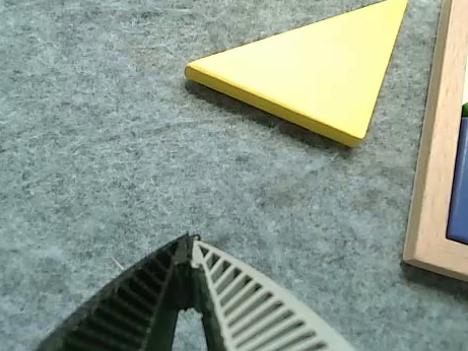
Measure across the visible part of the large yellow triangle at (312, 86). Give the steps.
True size ≈ 4.2 cm
Edges: (294, 29), (328, 137)
Apparent size = √((328 − 294)² + (137 − 29)²) = 113 px
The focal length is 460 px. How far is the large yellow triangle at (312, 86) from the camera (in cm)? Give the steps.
Distance from the camera = focal length × true size / apparent size = 460 × 4.2 / 113 = 17.1 cm
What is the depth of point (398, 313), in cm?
15.4
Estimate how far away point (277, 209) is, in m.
0.160
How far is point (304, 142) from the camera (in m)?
0.168
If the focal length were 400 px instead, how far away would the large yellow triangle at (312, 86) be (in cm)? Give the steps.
Distance from the camera = focal length × true size / apparent size = 400 × 4.2 / 113 = 14.9 cm
